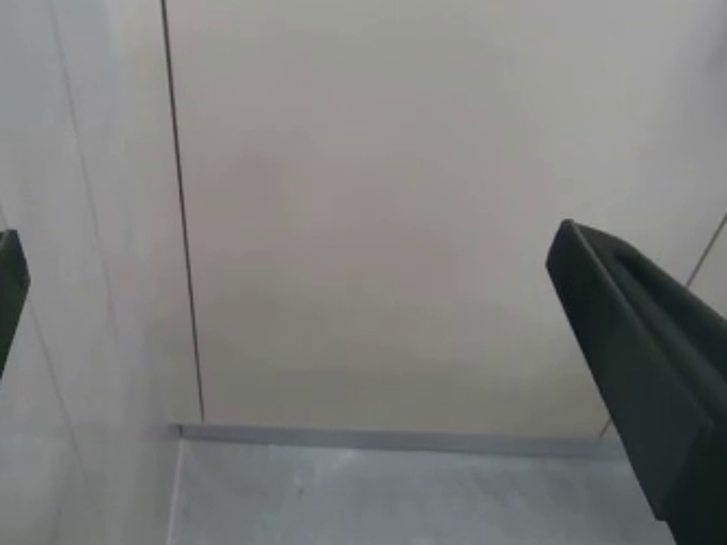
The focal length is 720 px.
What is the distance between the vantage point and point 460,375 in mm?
674

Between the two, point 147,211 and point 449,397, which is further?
point 449,397

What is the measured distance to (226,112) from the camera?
1.493 feet

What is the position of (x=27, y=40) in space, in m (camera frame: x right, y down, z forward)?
(-0.131, -0.091, 0.262)

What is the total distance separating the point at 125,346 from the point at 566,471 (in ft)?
1.900

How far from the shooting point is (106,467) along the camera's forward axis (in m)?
0.432

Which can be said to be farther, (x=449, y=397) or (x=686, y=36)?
(x=449, y=397)

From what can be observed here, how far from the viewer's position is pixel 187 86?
43.9 cm

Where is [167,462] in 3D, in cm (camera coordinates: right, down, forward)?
(-19.8, 19.2, 69.8)

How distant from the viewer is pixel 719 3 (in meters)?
0.448

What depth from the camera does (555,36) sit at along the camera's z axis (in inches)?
17.62

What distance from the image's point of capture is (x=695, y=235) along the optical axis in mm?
578

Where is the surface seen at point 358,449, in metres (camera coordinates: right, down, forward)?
(-0.009, 0.206, 0.841)

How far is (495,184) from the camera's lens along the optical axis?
1.710ft

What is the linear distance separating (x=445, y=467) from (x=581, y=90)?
500 mm

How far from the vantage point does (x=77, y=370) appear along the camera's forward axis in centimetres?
35.7

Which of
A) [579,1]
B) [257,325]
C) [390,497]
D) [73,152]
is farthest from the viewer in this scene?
[390,497]

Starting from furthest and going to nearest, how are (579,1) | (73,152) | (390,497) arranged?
(390,497), (579,1), (73,152)

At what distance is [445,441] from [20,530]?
0.609 metres

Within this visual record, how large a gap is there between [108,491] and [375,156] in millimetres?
284

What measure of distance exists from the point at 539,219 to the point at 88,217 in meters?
0.328

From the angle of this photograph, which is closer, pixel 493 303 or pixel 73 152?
pixel 73 152

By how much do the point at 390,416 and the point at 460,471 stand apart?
0.569ft
